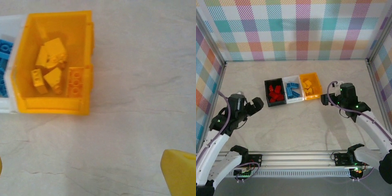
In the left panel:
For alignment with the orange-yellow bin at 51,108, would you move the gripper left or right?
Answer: The orange-yellow bin at 51,108? left.
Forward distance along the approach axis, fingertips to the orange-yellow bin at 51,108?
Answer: Approx. 0.158 meters.
